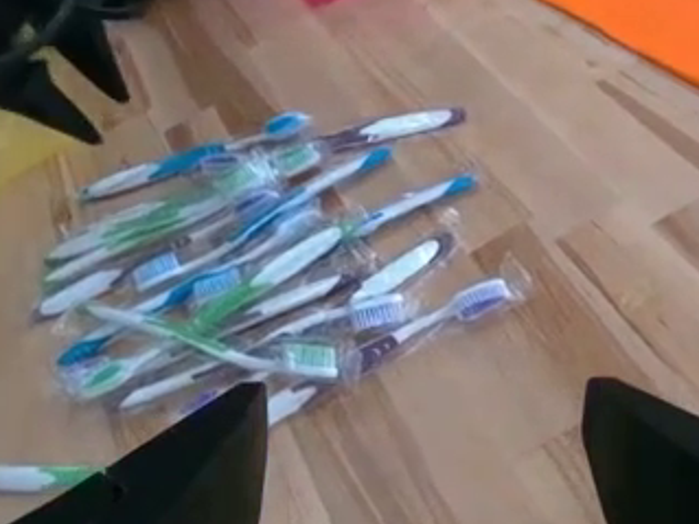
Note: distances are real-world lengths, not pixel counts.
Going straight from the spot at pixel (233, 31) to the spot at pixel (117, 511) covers 59.7 centimeters.
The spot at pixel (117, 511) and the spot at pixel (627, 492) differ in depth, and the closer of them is the spot at pixel (117, 511).
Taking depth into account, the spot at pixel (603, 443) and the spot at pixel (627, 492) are 0.9 centimeters apart.
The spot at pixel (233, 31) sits 61.4 centimeters from the camera.
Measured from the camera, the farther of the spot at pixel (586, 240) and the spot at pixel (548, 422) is the spot at pixel (586, 240).
